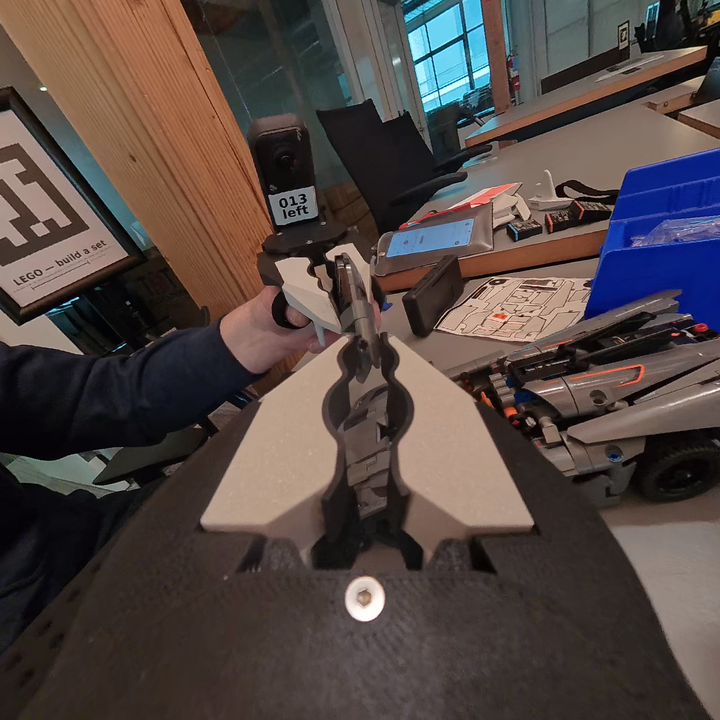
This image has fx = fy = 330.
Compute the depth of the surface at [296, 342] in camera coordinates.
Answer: 0.329 m.
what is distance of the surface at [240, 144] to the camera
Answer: 0.604 m.
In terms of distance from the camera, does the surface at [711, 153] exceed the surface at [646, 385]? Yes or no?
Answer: Yes.
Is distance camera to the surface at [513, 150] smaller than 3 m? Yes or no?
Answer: Yes.
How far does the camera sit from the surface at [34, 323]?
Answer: 1.395 m.
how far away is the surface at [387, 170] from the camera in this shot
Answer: 1.297 m.
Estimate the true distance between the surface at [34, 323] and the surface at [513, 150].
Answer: 1.987 m.
